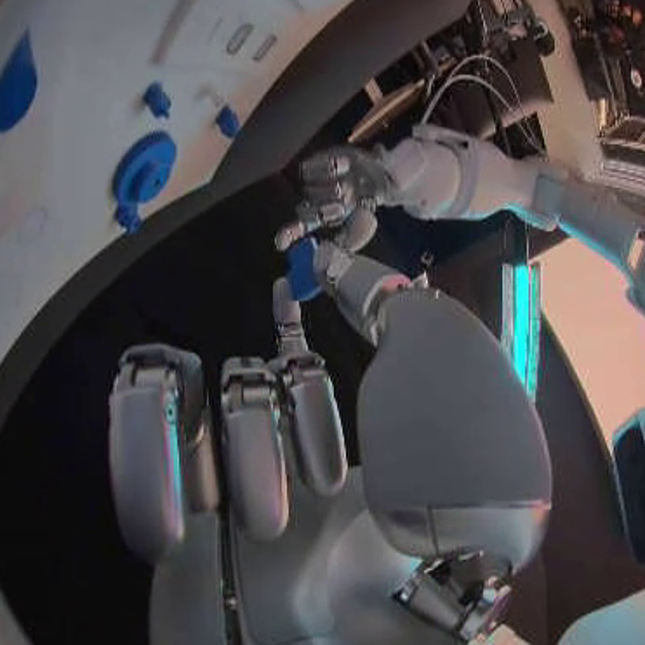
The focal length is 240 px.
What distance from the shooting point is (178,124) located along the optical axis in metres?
0.154

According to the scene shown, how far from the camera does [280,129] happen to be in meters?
0.378

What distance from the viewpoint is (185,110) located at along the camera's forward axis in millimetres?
147

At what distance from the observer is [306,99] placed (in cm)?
33.5

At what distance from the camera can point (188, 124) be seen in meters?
0.166

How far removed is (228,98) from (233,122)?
0.074ft

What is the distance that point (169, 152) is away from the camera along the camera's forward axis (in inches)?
6.12

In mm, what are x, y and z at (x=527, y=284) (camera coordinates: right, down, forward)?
(623, -103, 538)

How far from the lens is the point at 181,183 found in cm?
24.3

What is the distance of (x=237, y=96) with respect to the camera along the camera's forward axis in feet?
0.623

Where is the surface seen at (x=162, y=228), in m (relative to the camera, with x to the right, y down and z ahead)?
(-0.247, -0.116, 0.306)

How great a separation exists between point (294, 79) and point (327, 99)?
19.7 centimetres

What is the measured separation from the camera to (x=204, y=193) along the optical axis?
35.2 cm

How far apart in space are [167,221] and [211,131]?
0.157 metres

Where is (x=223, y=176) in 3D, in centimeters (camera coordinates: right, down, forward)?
(-17.5, -20.2, 36.1)
